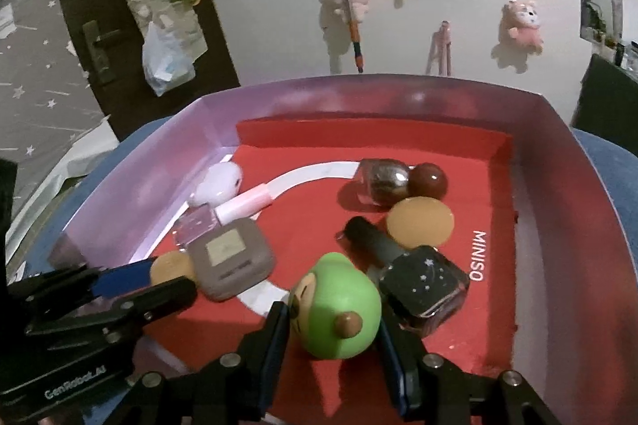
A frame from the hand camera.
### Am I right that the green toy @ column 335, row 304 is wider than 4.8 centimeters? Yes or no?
no

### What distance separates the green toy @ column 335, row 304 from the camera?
8.7 centimeters

